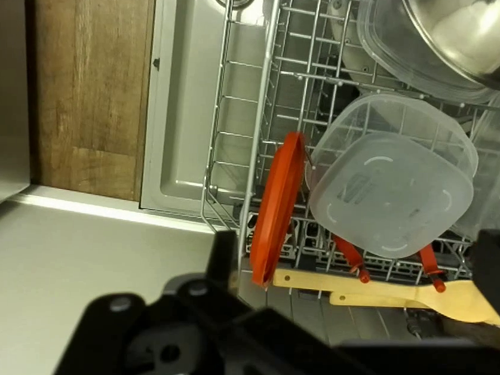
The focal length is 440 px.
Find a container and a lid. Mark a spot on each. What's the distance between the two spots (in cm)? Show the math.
Container: pixel (390, 177), depth ≈ 42.6 cm
Lid: pixel (287, 171), depth ≈ 40.8 cm
Difference across the image ≈ 10.1 cm
Depth difference = 42.6 - 40.8 = 1.8 cm
Straight-line distance = √(difference across the image² + depth difference²) = √(10.1² + 1.8²) = 10.3 cm
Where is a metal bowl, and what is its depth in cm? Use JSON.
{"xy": [493, 31], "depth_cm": 38.3}
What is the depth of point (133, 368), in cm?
10.0
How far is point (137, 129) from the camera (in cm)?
101.5
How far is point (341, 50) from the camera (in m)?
0.484
